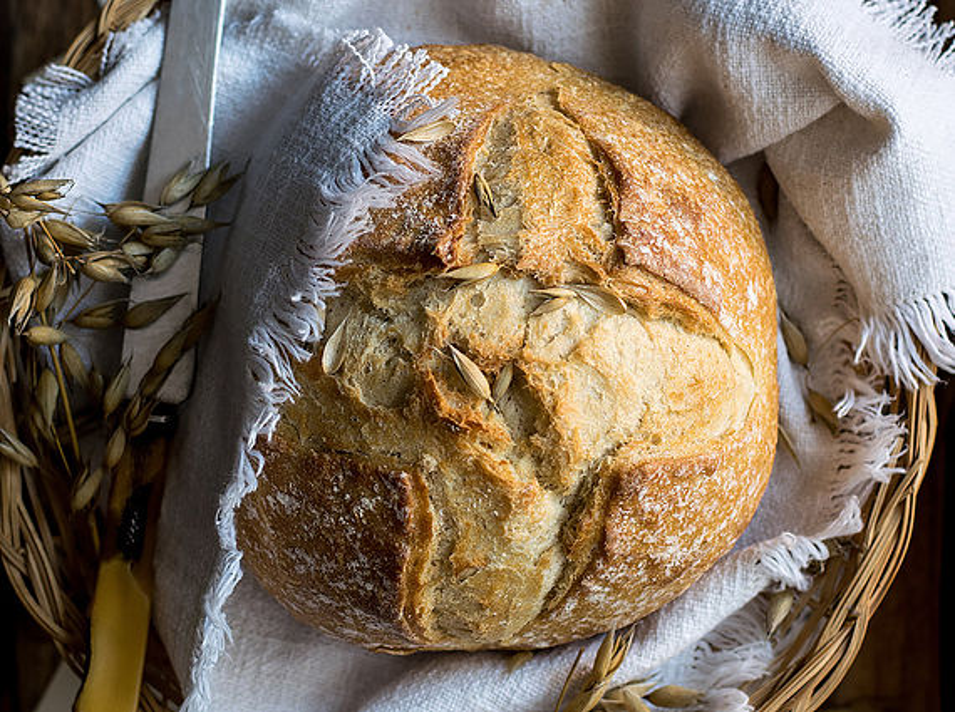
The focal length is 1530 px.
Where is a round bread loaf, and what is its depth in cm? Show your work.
Location: (580, 394)
Opposite edges: (389, 650), (665, 118)
Apparent size = √((665 − 389)² + (650 − 118)²) = 599 px
Physical size ≈ 20.0 cm
Depth = focal length × physical size ÷ apparent size = 1530 × 20.0 ÷ 599 = 51.1 cm
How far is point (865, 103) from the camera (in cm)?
55.0
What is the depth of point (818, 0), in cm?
54.8
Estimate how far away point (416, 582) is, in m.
0.512
